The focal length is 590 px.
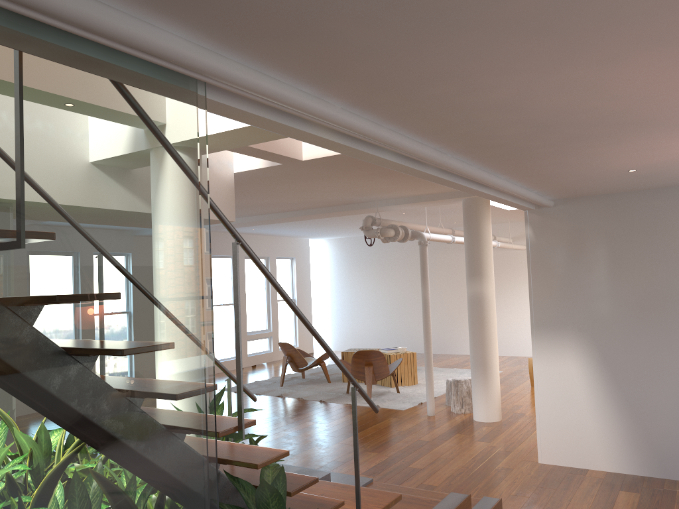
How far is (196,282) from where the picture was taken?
64.9 inches

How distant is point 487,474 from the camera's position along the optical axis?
16.5 feet

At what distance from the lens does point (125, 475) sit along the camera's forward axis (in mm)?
1414

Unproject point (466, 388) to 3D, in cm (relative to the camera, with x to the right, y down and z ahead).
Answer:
(158, 166, 730)

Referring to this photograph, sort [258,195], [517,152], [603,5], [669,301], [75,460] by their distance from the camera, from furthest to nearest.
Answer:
[258,195] → [669,301] → [517,152] → [603,5] → [75,460]

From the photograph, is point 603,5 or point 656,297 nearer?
point 603,5

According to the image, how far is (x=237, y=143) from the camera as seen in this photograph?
366cm

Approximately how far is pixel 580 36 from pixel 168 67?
3.76 ft

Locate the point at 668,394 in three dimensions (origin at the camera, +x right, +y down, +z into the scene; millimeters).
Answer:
(2651, 1129, 4735)

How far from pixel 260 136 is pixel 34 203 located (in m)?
2.33

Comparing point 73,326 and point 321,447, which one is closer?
point 73,326

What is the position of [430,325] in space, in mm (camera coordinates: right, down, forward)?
(1121, 883, 7284)

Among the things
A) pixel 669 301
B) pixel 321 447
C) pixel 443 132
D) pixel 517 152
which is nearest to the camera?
pixel 443 132

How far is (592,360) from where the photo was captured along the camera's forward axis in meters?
5.04

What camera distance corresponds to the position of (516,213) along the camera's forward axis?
34.8 ft

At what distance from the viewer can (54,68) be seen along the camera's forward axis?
4.33 ft

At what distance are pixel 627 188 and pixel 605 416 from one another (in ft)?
6.30

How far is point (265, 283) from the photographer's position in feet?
43.1

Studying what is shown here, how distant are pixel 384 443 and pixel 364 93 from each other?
4.76m

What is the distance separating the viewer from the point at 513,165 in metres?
3.54

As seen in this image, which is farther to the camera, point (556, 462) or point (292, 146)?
point (556, 462)

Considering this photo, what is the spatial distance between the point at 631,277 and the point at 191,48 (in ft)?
14.6

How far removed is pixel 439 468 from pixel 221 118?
142 inches
